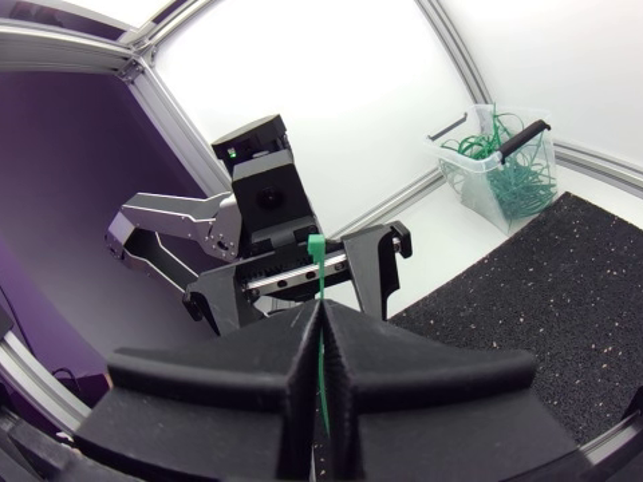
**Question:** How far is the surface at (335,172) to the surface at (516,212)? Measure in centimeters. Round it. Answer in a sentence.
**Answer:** In the real scene, the surface at (335,172) and the surface at (516,212) are separated by 47 centimeters, point to point.

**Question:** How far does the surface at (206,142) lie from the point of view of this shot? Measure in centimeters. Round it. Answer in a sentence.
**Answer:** From the viewpoint of this photo, the surface at (206,142) is 71 centimeters away.

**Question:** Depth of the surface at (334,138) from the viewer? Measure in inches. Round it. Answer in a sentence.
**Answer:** From where the picture was taken, the surface at (334,138) is about 30 inches away.

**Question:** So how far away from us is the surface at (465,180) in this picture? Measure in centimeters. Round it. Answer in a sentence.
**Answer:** From the lens, the surface at (465,180) is about 52 centimeters away.

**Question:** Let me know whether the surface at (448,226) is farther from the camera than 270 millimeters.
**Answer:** Yes

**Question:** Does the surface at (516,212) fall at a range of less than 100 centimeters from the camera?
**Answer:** Yes

